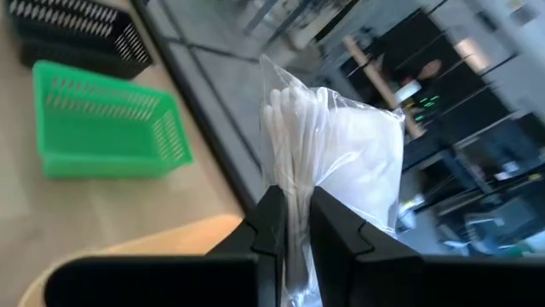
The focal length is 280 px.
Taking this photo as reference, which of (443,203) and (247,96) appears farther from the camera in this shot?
(443,203)

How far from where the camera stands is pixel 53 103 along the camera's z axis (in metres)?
0.31

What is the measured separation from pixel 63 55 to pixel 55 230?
0.20 metres

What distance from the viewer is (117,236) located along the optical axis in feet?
0.95

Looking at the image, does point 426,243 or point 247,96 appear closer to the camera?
point 247,96

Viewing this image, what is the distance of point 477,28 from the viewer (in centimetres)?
270.4

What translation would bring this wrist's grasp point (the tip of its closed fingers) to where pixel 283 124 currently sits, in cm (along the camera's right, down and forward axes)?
(-0.6, -3.0, 0.1)

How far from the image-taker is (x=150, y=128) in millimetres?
394

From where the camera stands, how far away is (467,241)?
3.28 metres

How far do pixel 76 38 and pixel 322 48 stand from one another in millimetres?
3508

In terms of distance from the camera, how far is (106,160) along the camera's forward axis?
0.27 metres

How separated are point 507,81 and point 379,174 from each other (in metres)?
3.47

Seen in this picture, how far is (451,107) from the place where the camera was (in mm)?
2831

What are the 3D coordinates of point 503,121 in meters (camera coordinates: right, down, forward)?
(2.296, -0.311, 2.702)

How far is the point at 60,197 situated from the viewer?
272 millimetres

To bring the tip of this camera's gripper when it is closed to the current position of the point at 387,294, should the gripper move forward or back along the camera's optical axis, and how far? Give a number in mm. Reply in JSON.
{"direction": "back", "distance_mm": 60}

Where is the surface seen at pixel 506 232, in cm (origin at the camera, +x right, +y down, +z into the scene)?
(262.0, 88.3, 305.0)

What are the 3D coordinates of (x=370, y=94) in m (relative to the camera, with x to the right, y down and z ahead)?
(1.080, -0.643, 3.017)

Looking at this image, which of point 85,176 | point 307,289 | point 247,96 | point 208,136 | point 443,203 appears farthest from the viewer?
point 443,203

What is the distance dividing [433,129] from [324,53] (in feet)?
5.22

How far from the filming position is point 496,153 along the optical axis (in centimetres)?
276.8

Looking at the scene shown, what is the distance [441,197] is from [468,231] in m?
0.60

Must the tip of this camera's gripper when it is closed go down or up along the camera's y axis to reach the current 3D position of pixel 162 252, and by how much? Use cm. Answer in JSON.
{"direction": "down", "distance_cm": 8.0}

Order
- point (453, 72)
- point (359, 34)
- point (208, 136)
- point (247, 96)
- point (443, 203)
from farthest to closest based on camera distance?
1. point (443, 203)
2. point (359, 34)
3. point (453, 72)
4. point (247, 96)
5. point (208, 136)

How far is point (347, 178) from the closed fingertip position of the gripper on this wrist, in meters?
0.02

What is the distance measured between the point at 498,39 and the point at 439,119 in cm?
89.0

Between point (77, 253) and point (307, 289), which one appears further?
point (77, 253)
